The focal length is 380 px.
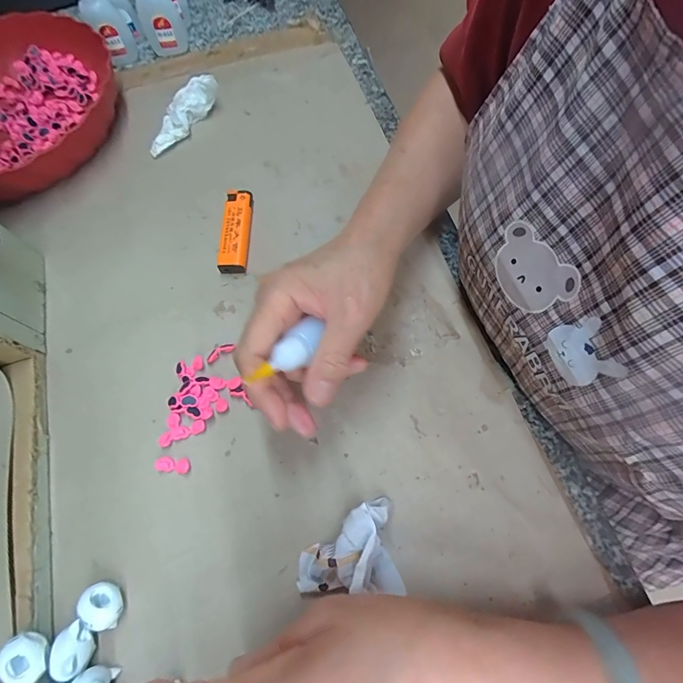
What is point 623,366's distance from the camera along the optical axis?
0.170m

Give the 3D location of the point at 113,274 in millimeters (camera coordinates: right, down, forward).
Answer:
(-203, -59, 335)

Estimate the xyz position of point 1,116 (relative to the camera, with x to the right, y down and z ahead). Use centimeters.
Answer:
(-38.1, -25.2, 42.1)

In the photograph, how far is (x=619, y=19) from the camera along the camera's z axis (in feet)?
0.491

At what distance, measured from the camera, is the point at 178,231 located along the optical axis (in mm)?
349

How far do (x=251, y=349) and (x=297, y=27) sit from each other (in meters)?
0.473

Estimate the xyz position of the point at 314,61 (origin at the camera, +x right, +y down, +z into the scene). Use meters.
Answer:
(-0.032, -0.323, 0.434)

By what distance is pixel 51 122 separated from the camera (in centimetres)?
38.2

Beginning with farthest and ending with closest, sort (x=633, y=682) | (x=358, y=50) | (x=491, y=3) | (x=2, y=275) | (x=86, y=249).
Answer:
(x=358, y=50), (x=86, y=249), (x=2, y=275), (x=491, y=3), (x=633, y=682)

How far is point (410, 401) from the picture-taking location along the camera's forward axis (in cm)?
27.3

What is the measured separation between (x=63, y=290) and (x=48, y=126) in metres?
0.185

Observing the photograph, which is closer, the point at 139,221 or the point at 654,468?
the point at 654,468

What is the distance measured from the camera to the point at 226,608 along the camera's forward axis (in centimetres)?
23.4

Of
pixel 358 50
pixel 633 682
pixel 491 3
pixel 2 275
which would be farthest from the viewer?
pixel 358 50

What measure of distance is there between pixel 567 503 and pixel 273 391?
209mm

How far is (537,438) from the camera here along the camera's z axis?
0.270 metres

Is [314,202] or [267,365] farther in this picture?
[314,202]

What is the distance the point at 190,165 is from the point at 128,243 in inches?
3.98

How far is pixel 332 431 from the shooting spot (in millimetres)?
266

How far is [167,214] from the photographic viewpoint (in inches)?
14.14

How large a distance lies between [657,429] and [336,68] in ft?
1.523

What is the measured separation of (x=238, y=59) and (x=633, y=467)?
1.747 ft

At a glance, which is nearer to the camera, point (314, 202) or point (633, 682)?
point (633, 682)
